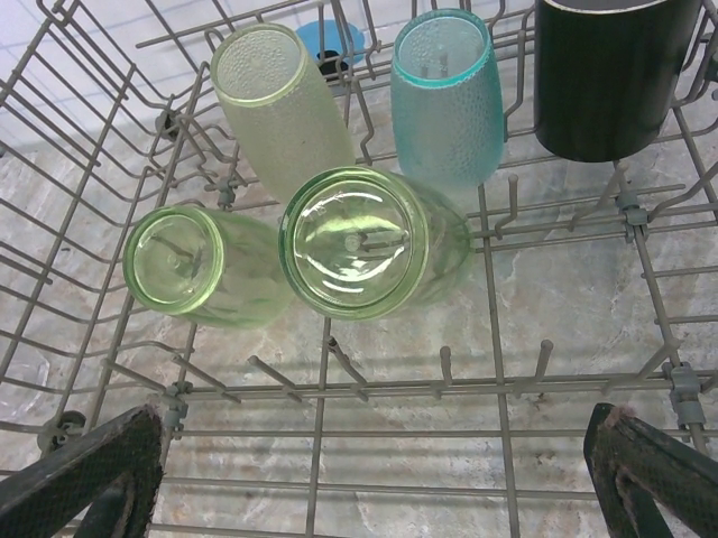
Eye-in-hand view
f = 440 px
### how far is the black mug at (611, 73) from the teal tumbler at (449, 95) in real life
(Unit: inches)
3.2 in

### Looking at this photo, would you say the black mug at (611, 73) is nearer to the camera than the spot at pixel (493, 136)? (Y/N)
Y

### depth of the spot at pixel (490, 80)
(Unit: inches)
9.5 in

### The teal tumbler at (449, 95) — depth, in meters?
0.231 m

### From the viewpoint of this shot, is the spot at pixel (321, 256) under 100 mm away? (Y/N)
N

